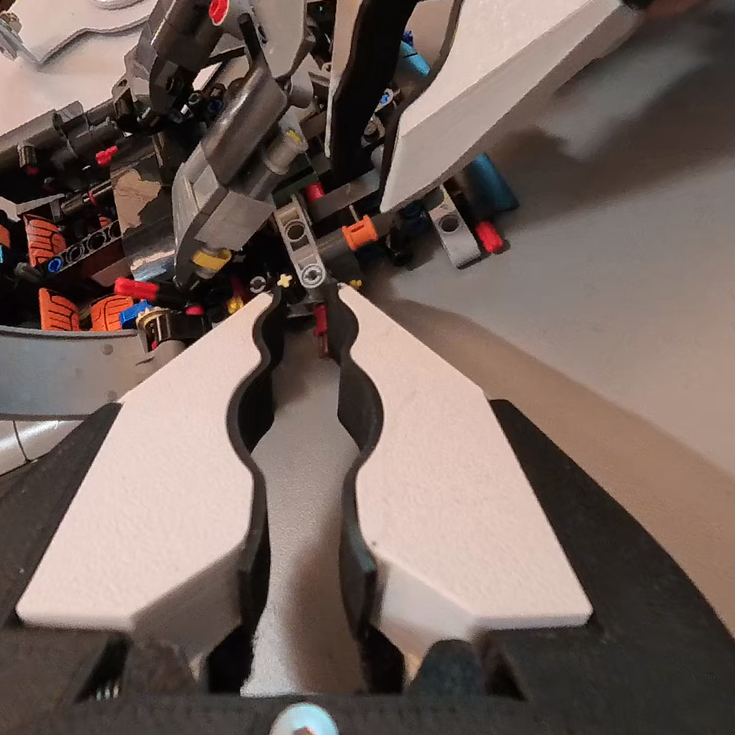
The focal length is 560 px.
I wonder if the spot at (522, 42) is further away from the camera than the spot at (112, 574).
yes
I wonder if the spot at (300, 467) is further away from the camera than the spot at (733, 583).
yes
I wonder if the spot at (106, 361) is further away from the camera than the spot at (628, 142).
no
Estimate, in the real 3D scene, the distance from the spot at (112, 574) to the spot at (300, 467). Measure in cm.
10
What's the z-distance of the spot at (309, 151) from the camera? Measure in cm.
16
